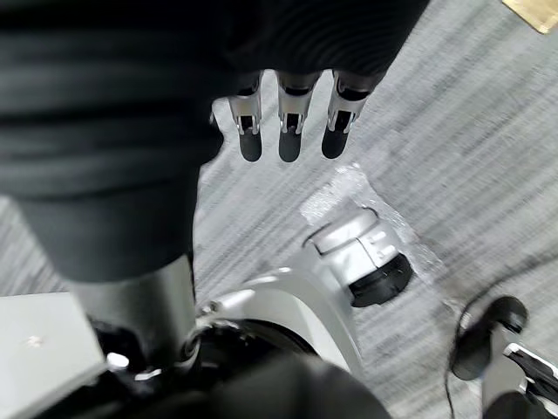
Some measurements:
Looking at this photo, what's the depth of the point at x=396, y=221? Tell me briefly.
=> I'd say 601mm.
Looking at this photo, what's the depth of the point at x=466, y=317? Tell me briefly.
=> I'd say 574mm.
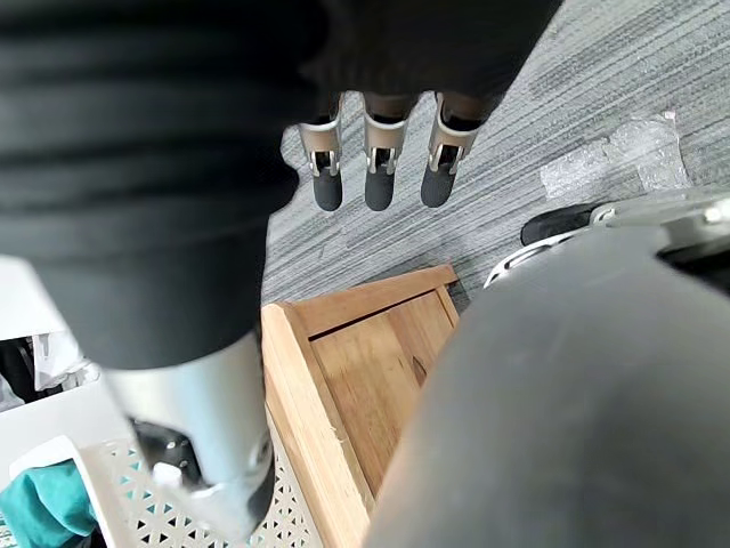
Looking at this photo, what's the depth of the point at x=546, y=297? Tell me briefly.
=> I'd say 100mm.
Looking at this photo, what's the depth of the point at x=123, y=530? Tell me briefly.
=> I'd say 251mm.
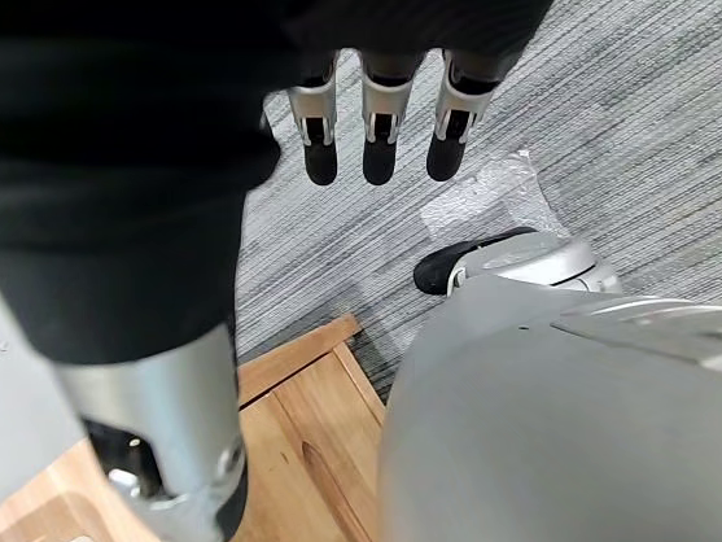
Looking at this photo, what's the depth of the point at x=631, y=189? Tell me briefly.
=> I'd say 550mm.
Looking at this photo, what's the depth of the point at x=266, y=380? Tell me briefly.
=> I'd say 434mm.
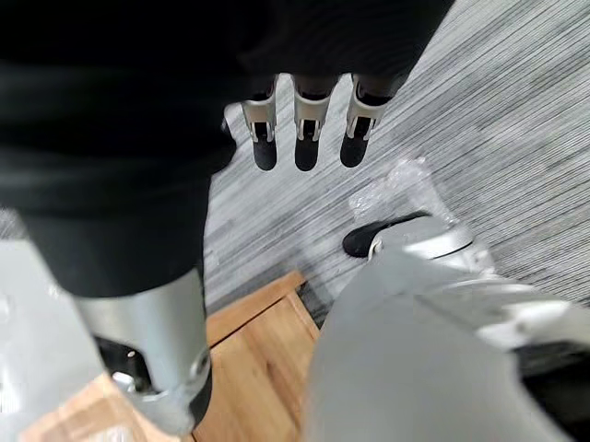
Looking at this photo, what's the depth of the point at x=201, y=331? Tell me briefly.
=> I'd say 80mm.
Looking at this photo, what's the depth of the point at x=408, y=203? Tell me briefly.
=> I'd say 601mm.
